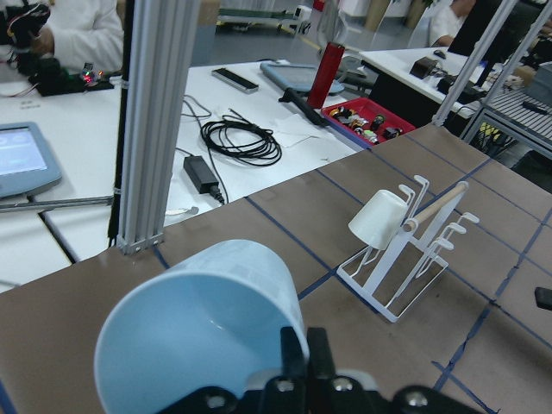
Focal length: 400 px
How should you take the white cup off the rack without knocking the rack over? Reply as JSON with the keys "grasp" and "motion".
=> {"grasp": "grip the cup gently by its wall or rim", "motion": "slide it slowly off the hook, away from the rack, without pulling the rack along"}
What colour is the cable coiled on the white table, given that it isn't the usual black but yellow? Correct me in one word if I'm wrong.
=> Black
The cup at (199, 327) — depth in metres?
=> 0.201 m
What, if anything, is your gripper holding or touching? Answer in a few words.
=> A pale blue cup.
